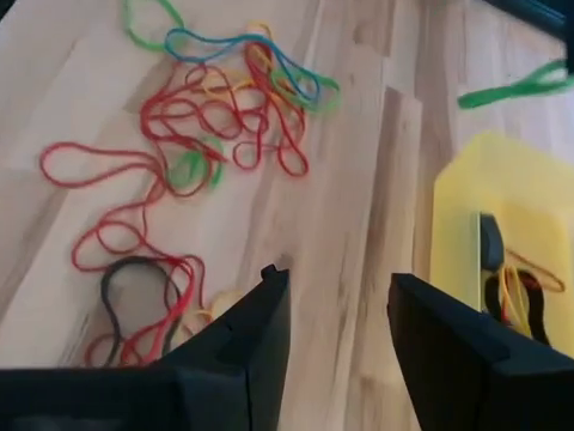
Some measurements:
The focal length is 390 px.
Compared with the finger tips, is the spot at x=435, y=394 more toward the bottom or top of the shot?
Bottom
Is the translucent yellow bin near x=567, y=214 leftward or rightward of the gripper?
Right
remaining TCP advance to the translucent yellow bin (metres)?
0.283 m
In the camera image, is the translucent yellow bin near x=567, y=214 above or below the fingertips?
Above
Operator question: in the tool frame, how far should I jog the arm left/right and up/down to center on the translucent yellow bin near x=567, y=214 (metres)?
Right 0.260 m, down 0.085 m
